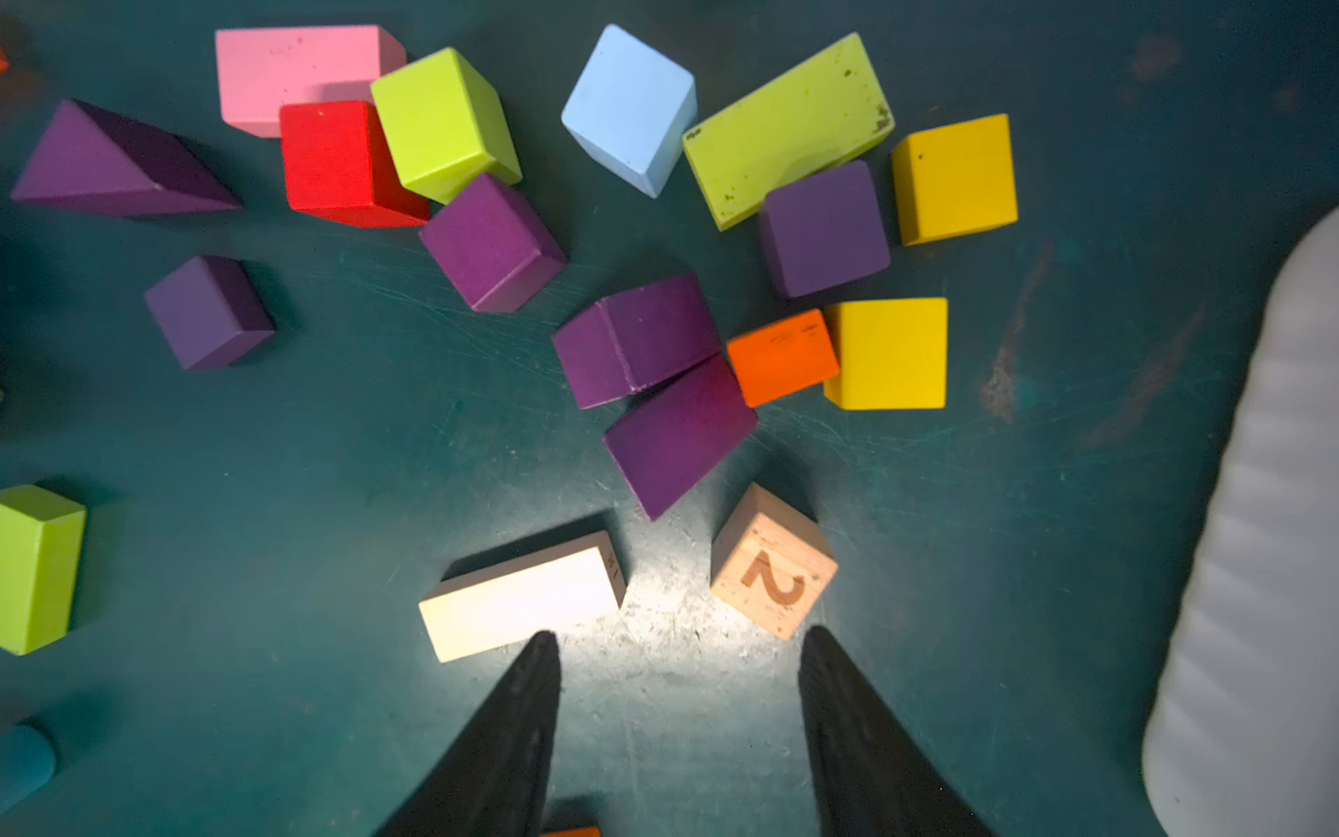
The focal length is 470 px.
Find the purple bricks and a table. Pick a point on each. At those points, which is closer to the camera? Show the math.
Purple bricks: pixel (676, 434), depth ≈ 15.1 cm
Table: pixel (289, 580), depth ≈ 19.9 cm
Comparison: 15.1 < 19.9
Answer: purple bricks
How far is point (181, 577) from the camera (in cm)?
20.3
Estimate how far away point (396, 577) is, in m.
0.19
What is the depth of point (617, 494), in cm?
18.1
